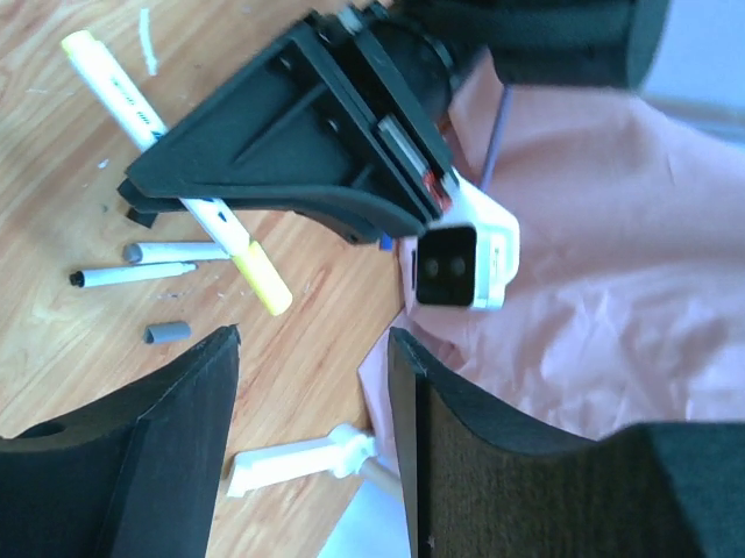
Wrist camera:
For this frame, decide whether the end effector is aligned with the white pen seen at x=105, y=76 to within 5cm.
nope
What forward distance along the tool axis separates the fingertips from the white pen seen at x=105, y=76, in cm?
About 8.0cm.
